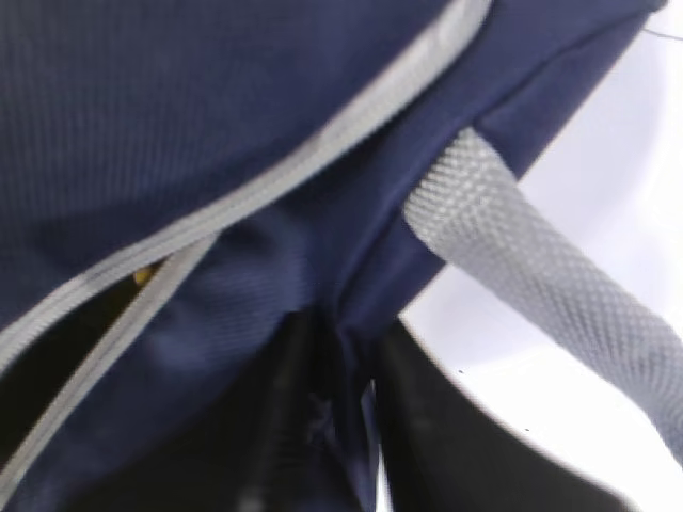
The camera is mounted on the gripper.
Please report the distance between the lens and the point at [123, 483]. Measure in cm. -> The depth is 6.1 centimetres.
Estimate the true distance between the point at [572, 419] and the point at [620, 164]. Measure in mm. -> approx 146 millimetres
